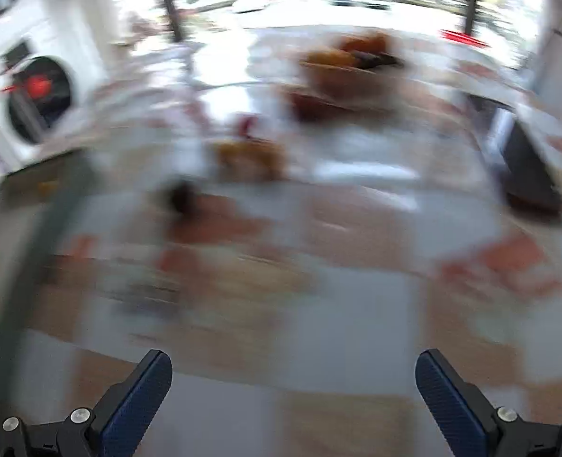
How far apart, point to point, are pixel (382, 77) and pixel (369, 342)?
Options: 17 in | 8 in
8 in

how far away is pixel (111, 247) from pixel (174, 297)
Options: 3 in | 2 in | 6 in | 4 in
3 in

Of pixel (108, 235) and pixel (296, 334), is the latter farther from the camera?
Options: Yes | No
No

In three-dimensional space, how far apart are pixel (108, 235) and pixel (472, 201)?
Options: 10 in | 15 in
10 in

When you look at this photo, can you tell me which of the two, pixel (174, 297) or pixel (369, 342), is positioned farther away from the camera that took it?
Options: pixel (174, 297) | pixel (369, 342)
pixel (174, 297)

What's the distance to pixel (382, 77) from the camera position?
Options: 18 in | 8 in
8 in

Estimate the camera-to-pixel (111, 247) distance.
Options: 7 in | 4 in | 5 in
7 in

